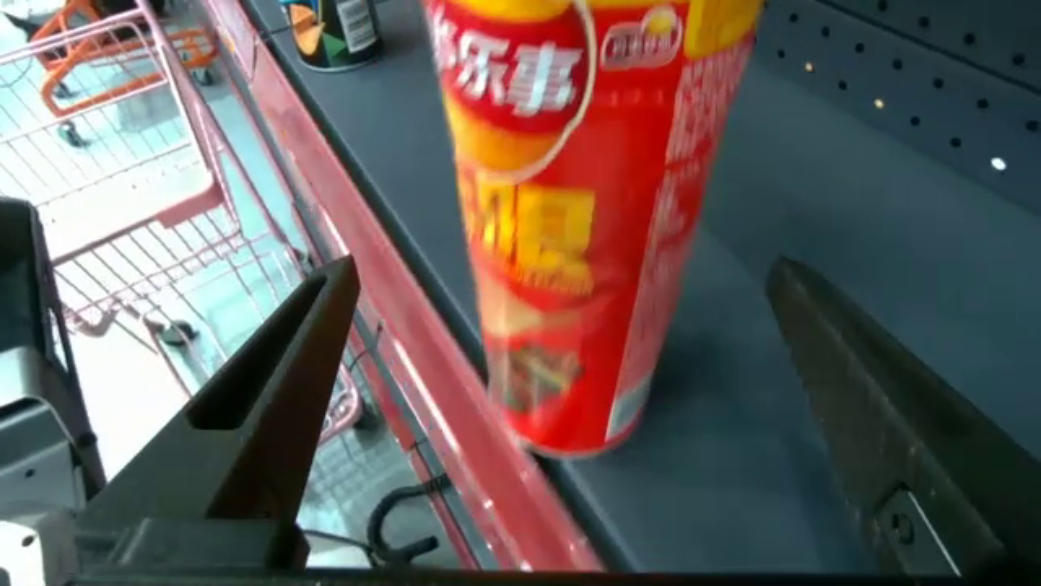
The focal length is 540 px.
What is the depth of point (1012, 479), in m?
0.070
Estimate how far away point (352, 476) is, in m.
1.141
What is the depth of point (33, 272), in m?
0.506
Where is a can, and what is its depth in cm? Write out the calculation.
Location: (331, 48)
Edge pixels: (293, 35), (379, 35)
Size in the image = 379 - 293 = 86 px
Actual size ≈ 6.0 cm
Depth = focal length * actual size / size in the image = 540 * 6.0 / 86 = 37.7 cm
